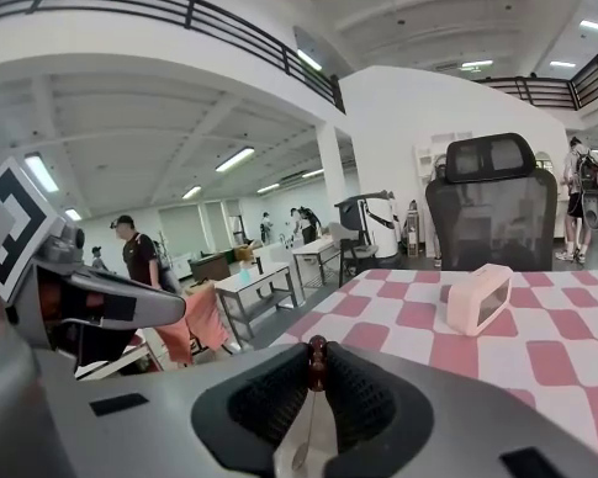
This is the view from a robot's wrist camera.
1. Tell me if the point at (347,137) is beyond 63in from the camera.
Yes
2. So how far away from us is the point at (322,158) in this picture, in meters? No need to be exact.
Depth: 2.95m.
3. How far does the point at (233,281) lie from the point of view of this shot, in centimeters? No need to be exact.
That's 181cm.
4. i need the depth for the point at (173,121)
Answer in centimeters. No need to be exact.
Roughly 214cm from the viewpoint.
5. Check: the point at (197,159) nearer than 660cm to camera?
Yes
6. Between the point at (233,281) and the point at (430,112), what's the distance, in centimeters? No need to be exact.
Roughly 391cm.
